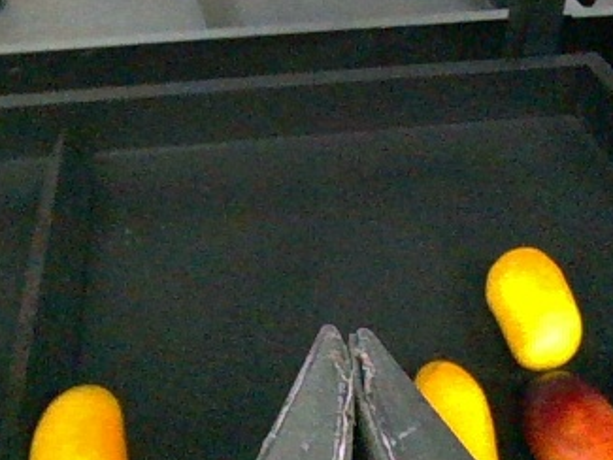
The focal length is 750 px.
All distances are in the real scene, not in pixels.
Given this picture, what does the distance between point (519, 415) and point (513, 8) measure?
501 millimetres

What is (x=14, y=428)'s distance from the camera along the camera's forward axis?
51.9 centimetres

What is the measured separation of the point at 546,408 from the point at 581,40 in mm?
563

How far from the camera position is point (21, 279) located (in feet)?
2.263

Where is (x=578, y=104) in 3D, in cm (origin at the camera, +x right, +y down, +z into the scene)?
(32.4, -15.0, 89.6)

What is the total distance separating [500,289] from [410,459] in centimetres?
58.2

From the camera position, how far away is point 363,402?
8.5 cm

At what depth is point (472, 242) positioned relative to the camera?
0.738m

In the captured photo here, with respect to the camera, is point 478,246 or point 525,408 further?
point 478,246

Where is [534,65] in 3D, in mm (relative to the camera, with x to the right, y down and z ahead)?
(262, -190, 861)

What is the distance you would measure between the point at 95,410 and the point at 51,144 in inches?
15.35

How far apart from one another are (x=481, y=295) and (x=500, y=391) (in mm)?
106

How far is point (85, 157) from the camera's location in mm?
831

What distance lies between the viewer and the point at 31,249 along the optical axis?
2.362 feet

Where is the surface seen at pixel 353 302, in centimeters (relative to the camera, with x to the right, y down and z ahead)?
(4.2, 6.4, 67.9)

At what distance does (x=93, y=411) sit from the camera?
0.529 meters

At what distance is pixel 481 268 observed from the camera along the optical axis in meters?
0.711

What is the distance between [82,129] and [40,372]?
1.087 feet

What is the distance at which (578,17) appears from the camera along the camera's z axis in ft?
3.011
